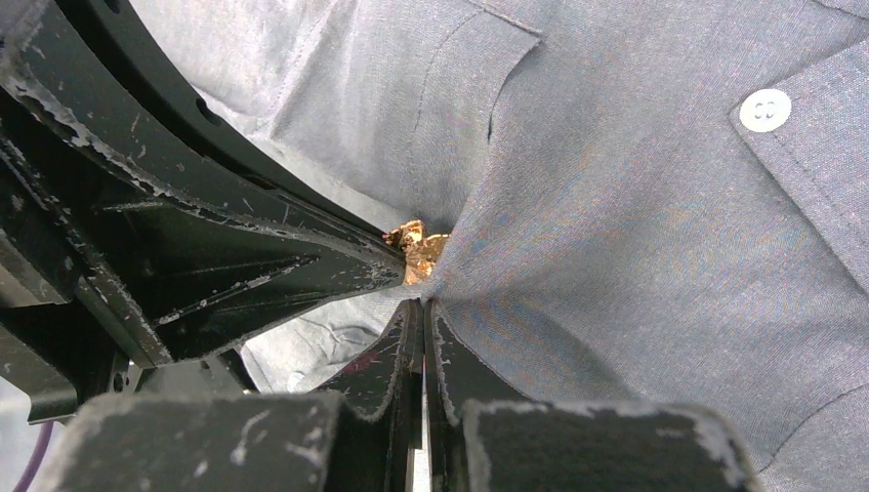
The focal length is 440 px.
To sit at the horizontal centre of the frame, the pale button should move left.
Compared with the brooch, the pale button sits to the right in the photo.
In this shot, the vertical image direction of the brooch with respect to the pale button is down.
